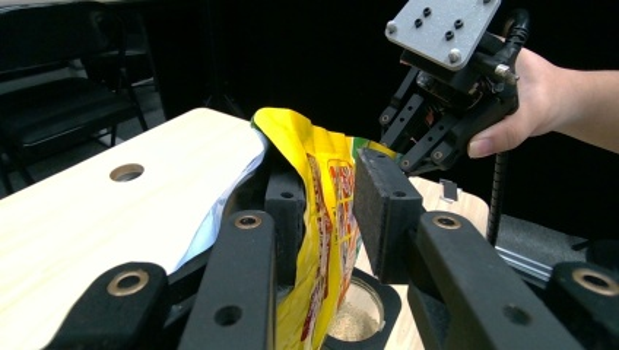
(1) i need the depth for the surface at (400, 241)
Solution: About 8.3 cm.
(2) From where this photo was taken, how far away is the surface at (537, 145)?
Solution: About 109.1 cm.
(3) Guess how far the surface at (532, 115) is from the lens.
Solution: About 22.7 cm.
(4) Depth-wise, the surface at (244, 69) or the surface at (47, 47): which comes first?
Solution: The surface at (47, 47).
(5) What's the depth to the surface at (399, 193)?
Solution: About 8.4 cm.
